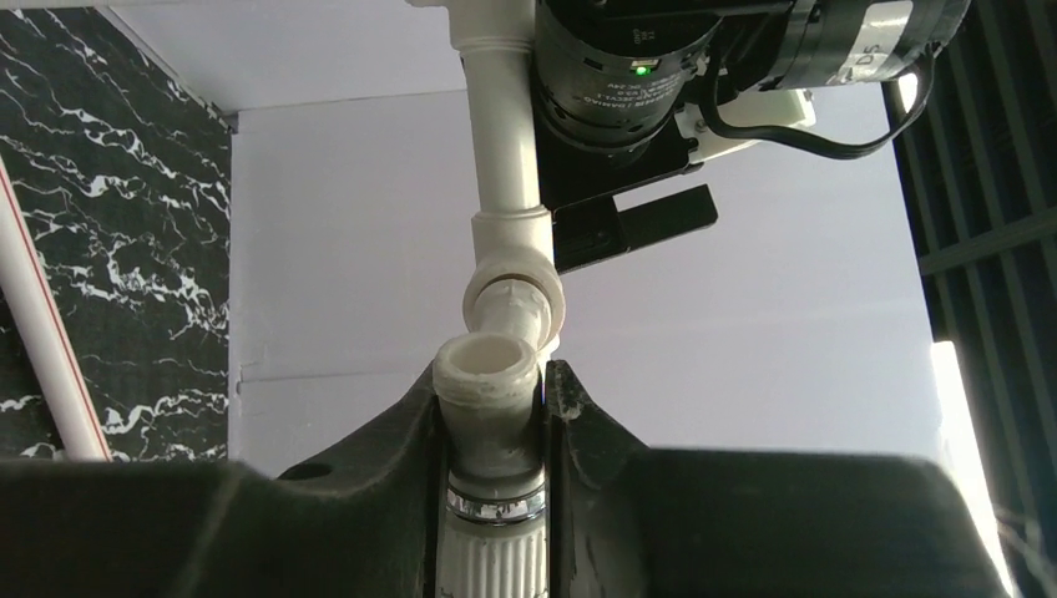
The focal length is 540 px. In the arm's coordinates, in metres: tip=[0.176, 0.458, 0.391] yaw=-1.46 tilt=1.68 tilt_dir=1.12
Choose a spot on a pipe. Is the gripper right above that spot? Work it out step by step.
Pipe: at (24, 280)
Going straight down, the gripper lands: left of the image
Error right in the image ≈ -0.115 m (measured parallel to the ground, though from here the point appears right of the landing spot)
Error up in the image ≈ 0.236 m
Image right, in the arm's axes = (cos(yaw), sin(yaw)) = (cos(-1.46), sin(-1.46)) = (0.111, -0.994)
Image up, in the arm's axes = (-sin(yaw), cos(yaw)) = (0.994, 0.111)
Move = error right * image right + error up * image up = -0.115 * (0.111, -0.994) + 0.236 * (0.994, 0.111) = (0.222, 0.141) m
Goal = tip + move = (0.176, 0.458) + (0.222, 0.141) = (0.398, 0.599) m
Length of the move = sqrt(0.222^2 + 0.141^2) = 0.263 m
Lined up (within 0.02 m)? 0.263 >= 0.02, so no
